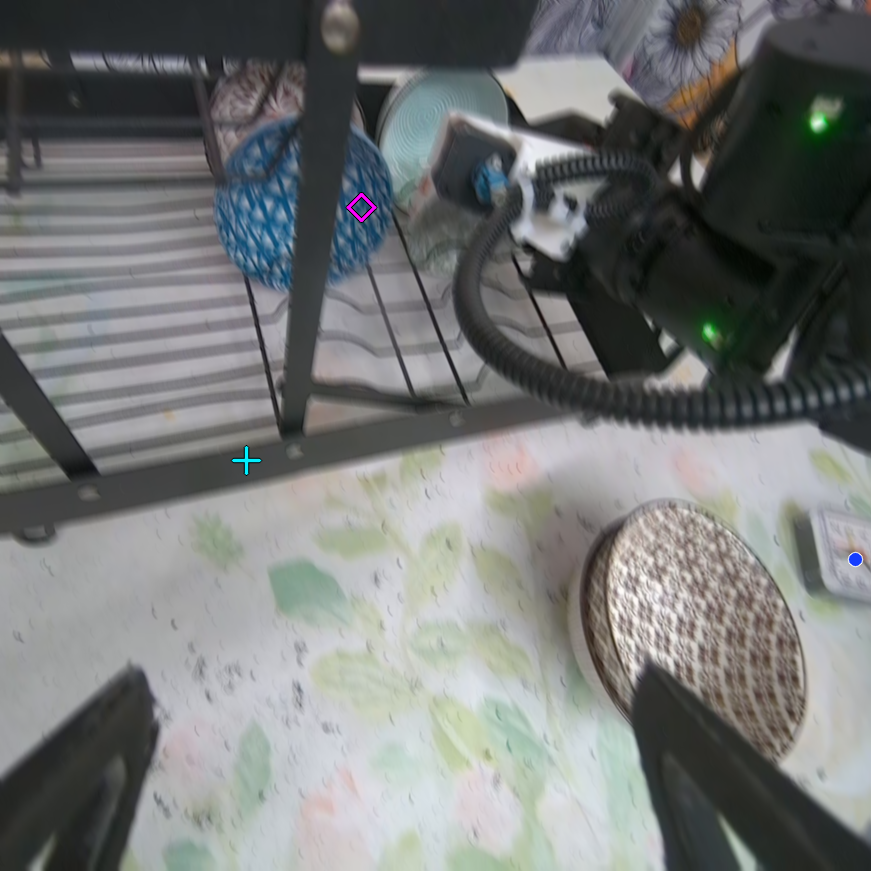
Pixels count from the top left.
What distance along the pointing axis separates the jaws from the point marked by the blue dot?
20.9 centimeters forward.
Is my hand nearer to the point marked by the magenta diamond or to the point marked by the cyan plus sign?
Closest is the point marked by the cyan plus sign.
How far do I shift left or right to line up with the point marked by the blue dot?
Roughly 33.7 centimeters right.
